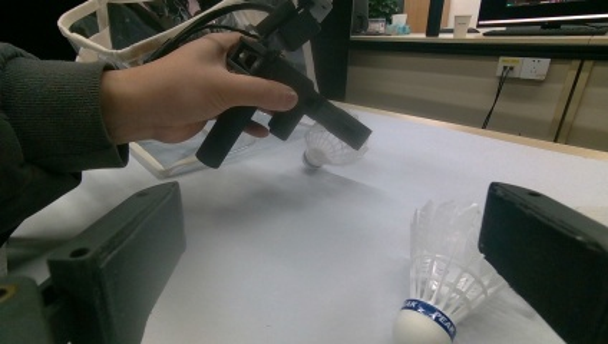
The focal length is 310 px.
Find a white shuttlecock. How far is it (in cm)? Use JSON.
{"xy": [327, 151], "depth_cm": 31.5}
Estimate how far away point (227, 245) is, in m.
0.23
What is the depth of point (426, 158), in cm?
36.8
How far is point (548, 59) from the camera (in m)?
1.15
